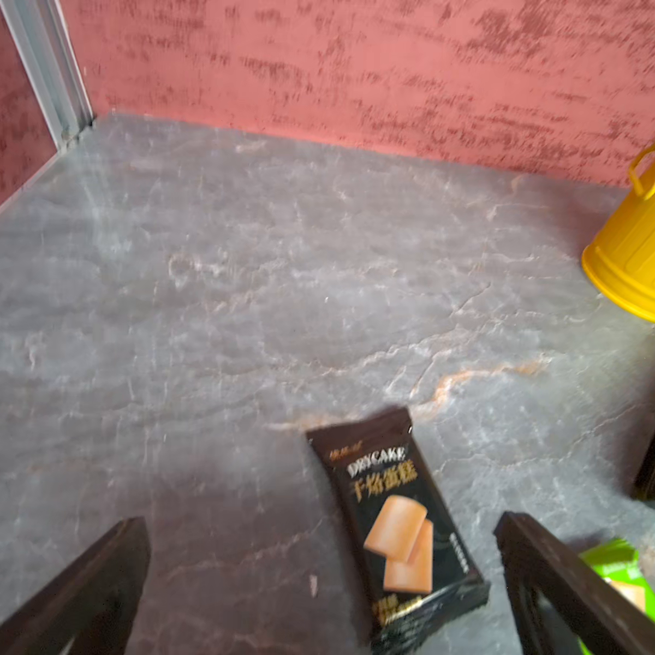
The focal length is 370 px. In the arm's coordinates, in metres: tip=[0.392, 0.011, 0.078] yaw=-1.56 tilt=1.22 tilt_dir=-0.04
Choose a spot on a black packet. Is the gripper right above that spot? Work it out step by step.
Black packet: at (369, 453)
Spot straight below the gripper: (303, 587)
Error right in the picture ≈ 0.027 m
Error up in the picture ≈ 0.046 m
Picture right, in the arm's axes = (cos(yaw), sin(yaw)) = (cos(-1.56), sin(-1.56)) = (0.011, -1.000)
Picture up, in the arm's axes = (-sin(yaw), cos(yaw)) = (1.000, 0.011)
Move = error right × picture right + error up × picture up = 0.027 × (0.011, -1.000) + 0.046 × (1.000, 0.011) = (0.046, -0.026) m
New position = tip + move = (0.392, 0.011) + (0.046, -0.026) = (0.438, -0.015) m
Distance to move = √(0.046² + (-0.026)²) = 0.053 m
Lined up (within 0.02 m)? 0.053 ≥ 0.02, so no
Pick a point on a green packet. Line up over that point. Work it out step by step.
Green packet: at (613, 558)
Spot straight below the gripper: (303, 587)
Error right in the picture ≈ 0.127 m
Error up in the picture ≈ 0.009 m
Picture right, in the arm's axes = (cos(yaw), sin(yaw)) = (cos(-1.56), sin(-1.56)) = (0.011, -1.000)
Picture up, in the arm's axes = (-sin(yaw), cos(yaw)) = (1.000, 0.011)
Move = error right × picture right + error up × picture up = 0.127 × (0.011, -1.000) + 0.009 × (1.000, 0.011) = (0.010, -0.127) m
New position = tip + move = (0.392, 0.011) + (0.010, -0.127) = (0.402, -0.116) m
Distance to move = √(0.010² + (-0.127)²) = 0.127 m
Lined up before moving (within 0.02 m)? 0.127 ≥ 0.02, so no
